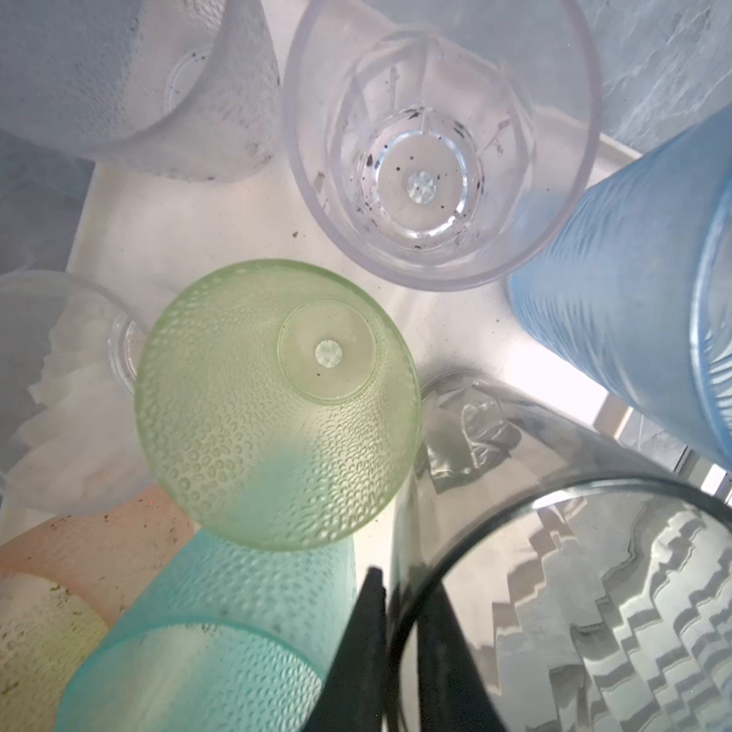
grip width for the short green tumbler at 244,451: 3 inches.
estimated depth of the short green tumbler at 244,451: 4 inches.
the short green tumbler at 244,451 to the tall teal tumbler at 216,654 dist: 2 inches.
